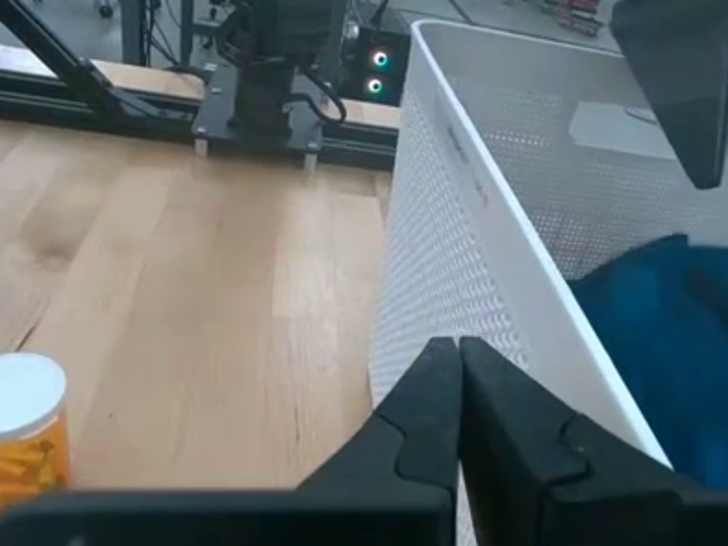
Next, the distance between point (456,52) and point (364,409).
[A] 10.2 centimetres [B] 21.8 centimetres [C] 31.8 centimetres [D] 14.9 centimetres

[B]

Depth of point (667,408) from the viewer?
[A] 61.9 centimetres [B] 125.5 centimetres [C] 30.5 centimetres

[C]

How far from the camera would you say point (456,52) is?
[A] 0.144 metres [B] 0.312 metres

[B]

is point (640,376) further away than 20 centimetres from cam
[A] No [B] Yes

[B]

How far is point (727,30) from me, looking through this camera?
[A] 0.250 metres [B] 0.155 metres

[A]

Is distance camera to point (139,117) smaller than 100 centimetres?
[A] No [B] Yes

[B]

